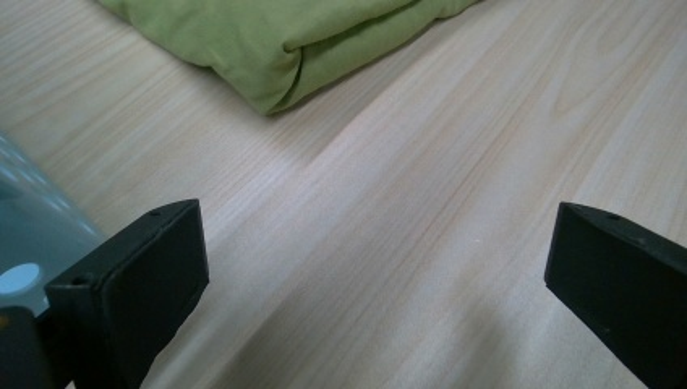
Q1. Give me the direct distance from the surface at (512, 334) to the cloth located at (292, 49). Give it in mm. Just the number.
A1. 122

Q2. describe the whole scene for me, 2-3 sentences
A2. A light wood-grain surface fills most of the view, with a folded green cloth at the top, left of center. Two black gripper fingers come in from the lower left and right edges with an open gap between them. At the left edge there's part of a bluish-grey, smooth-looking object with a pale round spot on it.

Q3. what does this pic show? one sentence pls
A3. A wrist-camera view of an open black gripper over a pale wood-grain surface, with a folded green cloth at the top and part of a bluish-grey object at the left edge.

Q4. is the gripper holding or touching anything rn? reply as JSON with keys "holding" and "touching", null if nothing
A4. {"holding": null, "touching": null}

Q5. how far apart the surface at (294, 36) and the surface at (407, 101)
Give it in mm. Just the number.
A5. 58

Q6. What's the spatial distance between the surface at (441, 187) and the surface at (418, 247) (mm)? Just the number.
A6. 27

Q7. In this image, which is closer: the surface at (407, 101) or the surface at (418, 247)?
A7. surface at (418, 247)

